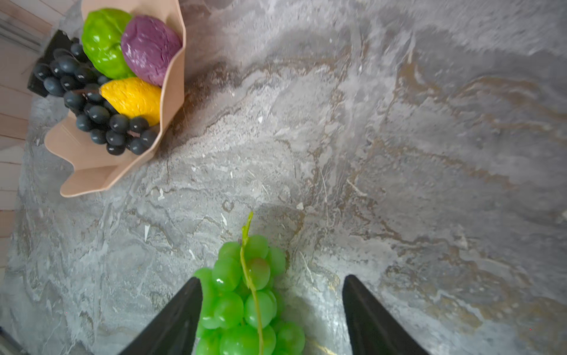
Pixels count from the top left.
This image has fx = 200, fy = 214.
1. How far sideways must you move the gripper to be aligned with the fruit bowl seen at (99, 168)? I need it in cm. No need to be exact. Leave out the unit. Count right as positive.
-21
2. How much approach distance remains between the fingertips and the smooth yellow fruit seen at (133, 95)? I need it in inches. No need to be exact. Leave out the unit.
7
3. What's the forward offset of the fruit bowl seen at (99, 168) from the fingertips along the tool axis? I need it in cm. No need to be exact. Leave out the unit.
16
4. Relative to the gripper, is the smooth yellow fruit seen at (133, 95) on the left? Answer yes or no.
yes
